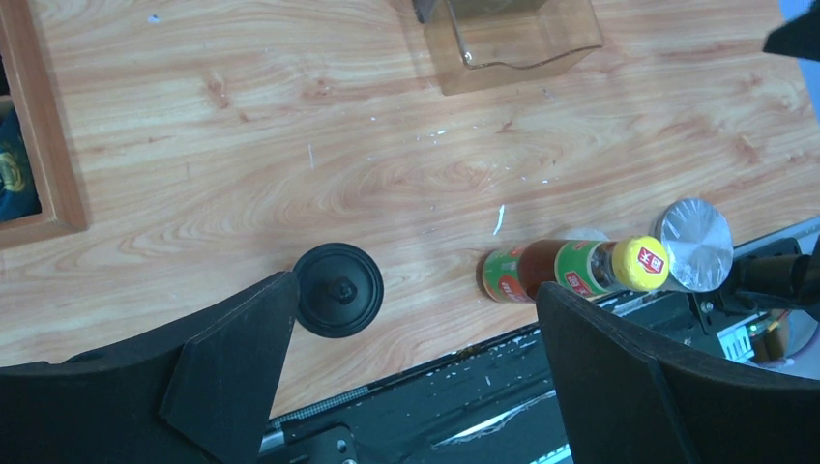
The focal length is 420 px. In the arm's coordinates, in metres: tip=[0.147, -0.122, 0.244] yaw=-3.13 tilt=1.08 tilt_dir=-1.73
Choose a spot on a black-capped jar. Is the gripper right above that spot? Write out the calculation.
Black-capped jar: pixel (339, 289)
Where the gripper would land: (360, 297)
Error right in the image ≈ -0.014 m
Error up in the image ≈ 0.004 m
Image right, in the arm's axes = (cos(yaw), sin(yaw)) = (cos(-3.13), sin(-3.13)) = (-1.000, -0.012)
Image up, in the arm's axes = (-sin(yaw), cos(yaw)) = (0.012, -1.000)
Move = error right × image right + error up × image up = -0.014 × (-1.000, -0.012) + 0.004 × (0.012, -1.000) = (0.014, -0.004) m
New position = tip + move = (0.147, -0.122) + (0.014, -0.004) = (0.161, -0.126) m
Length of the move = √(0.014² + (-0.004)²) = 0.015 m
Lined up (within 0.02 m)? 0.015 < 0.02, so yes
